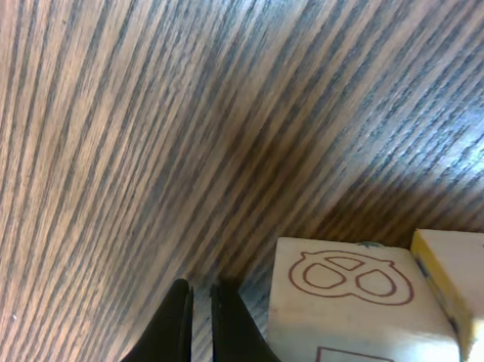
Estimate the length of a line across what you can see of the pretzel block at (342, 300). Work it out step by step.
Real size ≈ 3.0 cm
Edges: (270, 300), (435, 300)
Apparent size = 435 − 270 = 165 px
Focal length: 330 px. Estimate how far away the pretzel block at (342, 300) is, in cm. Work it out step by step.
Depth = focal length × real size / apparent size = 330 × 3.0 / 165 = 6.0 cm
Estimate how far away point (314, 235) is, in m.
0.083
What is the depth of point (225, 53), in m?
0.073
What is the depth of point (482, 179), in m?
0.068
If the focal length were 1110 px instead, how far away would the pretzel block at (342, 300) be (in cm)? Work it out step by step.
Depth = focal length × real size / apparent size = 1110 × 3.0 / 165 = 20.2 cm
